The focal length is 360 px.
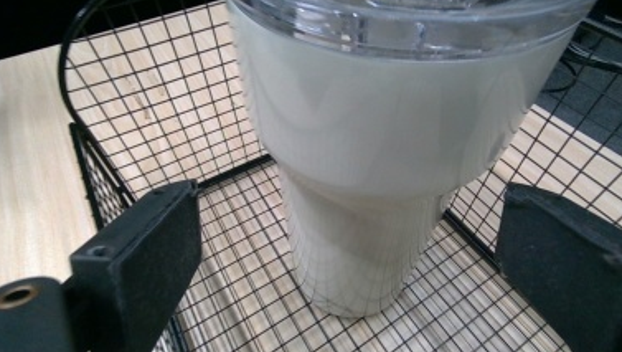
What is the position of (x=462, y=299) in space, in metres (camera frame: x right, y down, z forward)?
(0.100, 0.082, 0.236)

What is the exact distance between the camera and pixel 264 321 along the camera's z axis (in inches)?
9.07

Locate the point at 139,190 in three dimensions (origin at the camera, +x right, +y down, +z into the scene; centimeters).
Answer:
(-14.1, 1.2, 29.6)

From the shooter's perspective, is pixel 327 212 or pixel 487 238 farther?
pixel 487 238

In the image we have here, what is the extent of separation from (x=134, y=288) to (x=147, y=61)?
0.42m

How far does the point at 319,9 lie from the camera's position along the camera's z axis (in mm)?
71

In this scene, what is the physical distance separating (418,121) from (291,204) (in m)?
0.08

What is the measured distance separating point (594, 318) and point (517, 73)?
51mm

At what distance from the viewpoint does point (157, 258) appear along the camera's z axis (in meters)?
0.07

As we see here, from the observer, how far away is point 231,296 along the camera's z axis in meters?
0.24

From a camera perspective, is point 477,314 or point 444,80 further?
point 477,314

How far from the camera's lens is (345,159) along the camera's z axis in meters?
0.10

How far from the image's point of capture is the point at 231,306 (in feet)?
0.78

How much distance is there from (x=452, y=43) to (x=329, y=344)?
19.9 cm

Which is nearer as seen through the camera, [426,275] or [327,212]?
[327,212]

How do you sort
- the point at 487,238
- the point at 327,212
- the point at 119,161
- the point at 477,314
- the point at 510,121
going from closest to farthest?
the point at 510,121 < the point at 327,212 < the point at 477,314 < the point at 487,238 < the point at 119,161

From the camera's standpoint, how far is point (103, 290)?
0.200 ft

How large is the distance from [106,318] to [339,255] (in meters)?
0.11

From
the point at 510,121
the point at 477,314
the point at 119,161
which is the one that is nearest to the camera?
the point at 510,121

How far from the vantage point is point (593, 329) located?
0.07 m

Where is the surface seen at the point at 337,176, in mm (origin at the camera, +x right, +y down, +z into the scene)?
(8, 0, 102)

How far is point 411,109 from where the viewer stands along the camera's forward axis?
0.08m

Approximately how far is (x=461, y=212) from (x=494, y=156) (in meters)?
0.20
